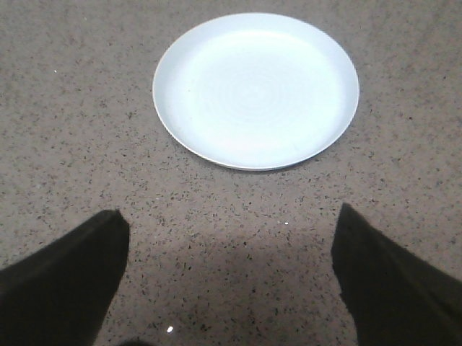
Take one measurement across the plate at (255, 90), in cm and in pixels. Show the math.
True size ≈ 18.2 cm
Edges: (152, 91), (359, 91)
Apparent size = 359 - 152 = 207 px
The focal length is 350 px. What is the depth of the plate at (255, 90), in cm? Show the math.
Depth = focal length × true size / apparent size = 350 × 18.2 / 207 = 30.8 cm
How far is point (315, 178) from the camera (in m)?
0.290
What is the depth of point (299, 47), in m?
0.361
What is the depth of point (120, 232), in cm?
10.4
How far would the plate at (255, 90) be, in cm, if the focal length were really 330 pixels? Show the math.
Depth = focal length × true size / apparent size = 330 × 18.2 / 207 = 29.0 cm
